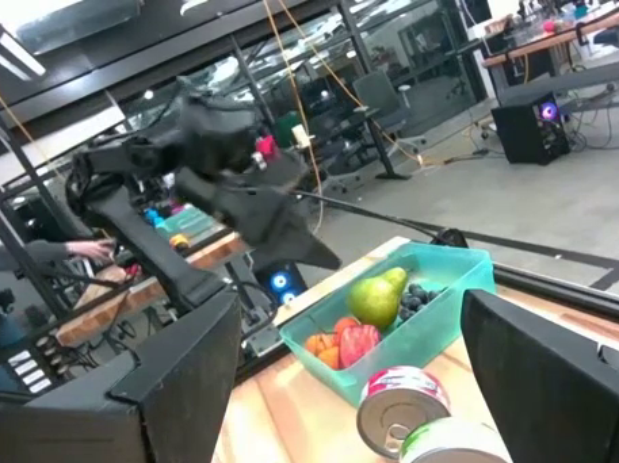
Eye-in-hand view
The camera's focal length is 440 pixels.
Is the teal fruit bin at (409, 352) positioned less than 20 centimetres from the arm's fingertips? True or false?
False.
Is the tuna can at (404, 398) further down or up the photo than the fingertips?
Down.
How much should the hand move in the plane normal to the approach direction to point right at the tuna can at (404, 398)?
Right: 63 millimetres and down: 205 millimetres.
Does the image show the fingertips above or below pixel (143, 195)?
Below.
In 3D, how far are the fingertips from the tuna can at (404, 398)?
Approximately 301 millimetres.
